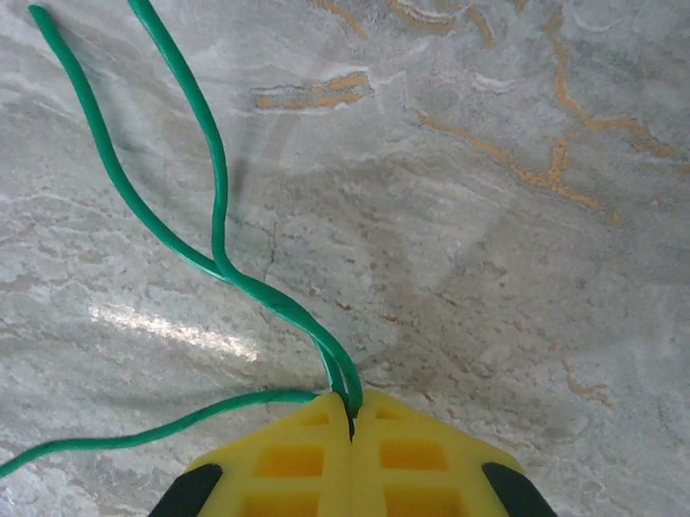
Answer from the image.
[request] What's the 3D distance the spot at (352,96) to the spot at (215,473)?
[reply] 7.3 cm.
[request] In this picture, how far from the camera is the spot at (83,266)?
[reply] 9.7 cm.
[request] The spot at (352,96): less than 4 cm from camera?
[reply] No.
